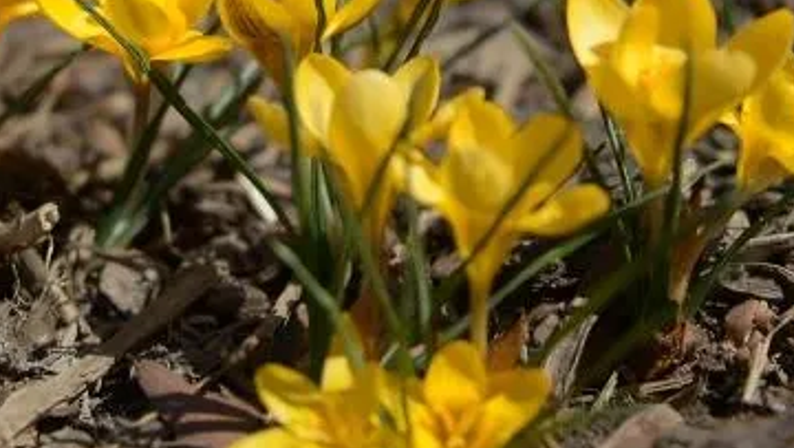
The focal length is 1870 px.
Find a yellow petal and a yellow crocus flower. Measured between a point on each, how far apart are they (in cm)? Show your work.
Yellow petal: at (367, 131), depth ≈ 35.4 cm
Yellow crocus flower: at (503, 188), depth ≈ 34.6 cm
Difference in the image plane ≈ 2.7 cm
Depth difference = 35.4 − 34.6 = 0.8 cm
Straight-line distance = √(difference in the image plane² + depth difference²) = √(2.7² + 0.8²) = 2.8 cm
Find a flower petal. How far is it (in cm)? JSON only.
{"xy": [592, 14], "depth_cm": 38.3}
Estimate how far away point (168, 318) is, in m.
0.432
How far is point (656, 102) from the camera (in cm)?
35.8
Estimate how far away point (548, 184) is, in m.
0.350
